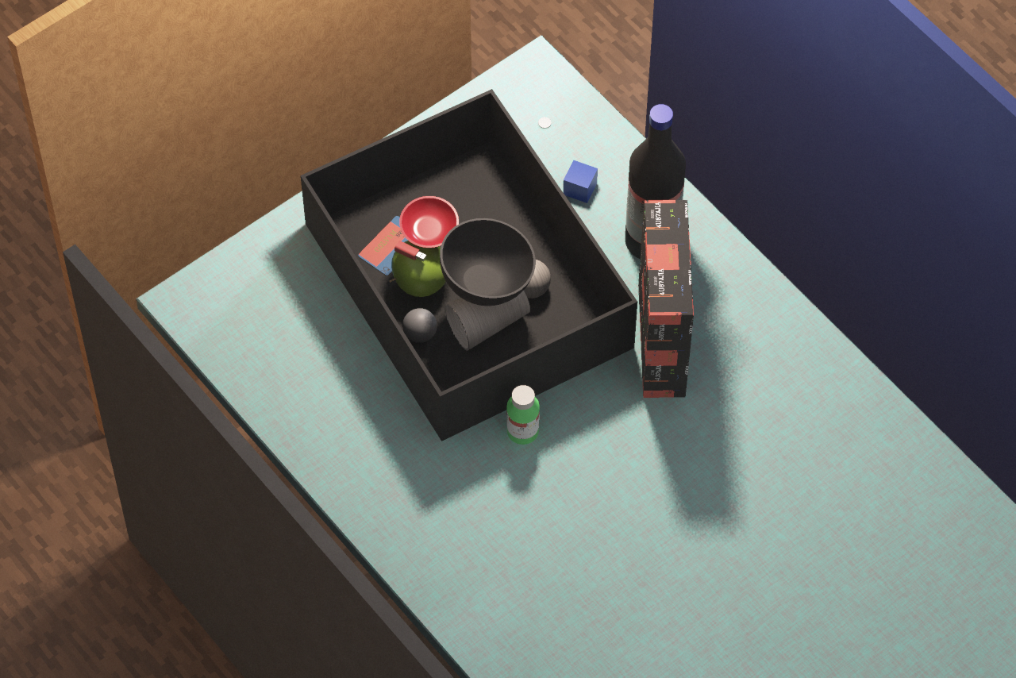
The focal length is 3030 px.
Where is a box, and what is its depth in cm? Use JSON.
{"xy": [665, 298], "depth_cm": 392.8}
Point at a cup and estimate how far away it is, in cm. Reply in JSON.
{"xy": [482, 318], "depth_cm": 408.6}
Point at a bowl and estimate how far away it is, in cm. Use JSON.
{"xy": [486, 261], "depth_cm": 412.3}
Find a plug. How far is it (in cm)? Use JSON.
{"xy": [409, 251], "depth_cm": 410.4}
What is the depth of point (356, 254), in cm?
421.2
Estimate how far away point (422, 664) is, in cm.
368.3
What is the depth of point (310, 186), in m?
4.130
